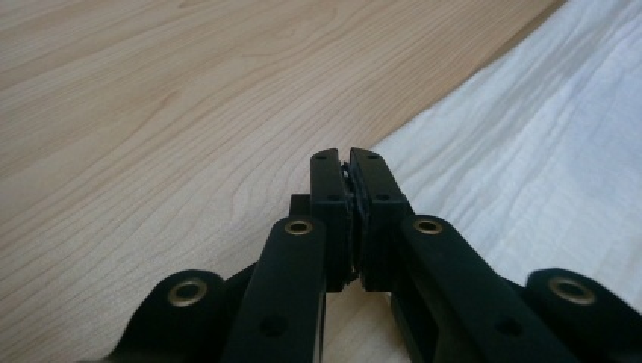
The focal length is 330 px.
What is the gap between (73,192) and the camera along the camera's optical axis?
0.150m

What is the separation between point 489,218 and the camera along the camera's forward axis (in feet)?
0.523

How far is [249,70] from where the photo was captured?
19.2 centimetres

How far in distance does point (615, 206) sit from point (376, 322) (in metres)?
0.140

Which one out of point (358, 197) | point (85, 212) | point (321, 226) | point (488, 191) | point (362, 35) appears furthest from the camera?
point (362, 35)

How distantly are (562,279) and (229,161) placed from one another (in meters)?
0.140

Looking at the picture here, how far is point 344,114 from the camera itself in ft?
0.598

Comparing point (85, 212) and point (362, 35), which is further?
point (362, 35)

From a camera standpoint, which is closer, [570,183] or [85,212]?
[85,212]

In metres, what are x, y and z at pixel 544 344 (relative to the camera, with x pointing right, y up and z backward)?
(0.032, -0.023, -0.046)

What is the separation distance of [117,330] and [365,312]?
3.83 inches

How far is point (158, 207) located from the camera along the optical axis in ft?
0.490

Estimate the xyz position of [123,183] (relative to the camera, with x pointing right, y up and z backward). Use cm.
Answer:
(-9.3, -0.1, -15.4)

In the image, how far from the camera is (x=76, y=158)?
0.158m

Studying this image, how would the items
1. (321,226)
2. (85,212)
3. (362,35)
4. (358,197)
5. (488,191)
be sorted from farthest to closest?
(362,35), (488,191), (85,212), (358,197), (321,226)

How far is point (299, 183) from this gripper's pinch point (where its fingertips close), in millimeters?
53

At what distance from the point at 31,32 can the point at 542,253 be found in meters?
0.305

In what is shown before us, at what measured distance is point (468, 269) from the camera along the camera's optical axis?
6.1 centimetres

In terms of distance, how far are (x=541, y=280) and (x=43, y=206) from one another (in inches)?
7.32

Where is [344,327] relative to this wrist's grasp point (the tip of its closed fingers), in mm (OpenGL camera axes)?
(0, -57, -20)

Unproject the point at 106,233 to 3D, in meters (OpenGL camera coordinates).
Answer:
(-0.093, -0.023, -0.142)

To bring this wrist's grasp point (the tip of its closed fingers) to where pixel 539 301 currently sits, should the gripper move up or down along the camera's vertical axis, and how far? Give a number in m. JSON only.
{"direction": "down", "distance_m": 0.019}

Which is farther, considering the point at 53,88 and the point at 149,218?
the point at 53,88

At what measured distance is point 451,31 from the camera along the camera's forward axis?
22.3cm

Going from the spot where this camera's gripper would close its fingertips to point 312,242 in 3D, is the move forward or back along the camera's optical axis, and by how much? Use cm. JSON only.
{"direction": "back", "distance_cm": 4.0}

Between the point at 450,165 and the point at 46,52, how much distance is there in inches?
9.29

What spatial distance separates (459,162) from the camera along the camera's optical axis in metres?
0.173
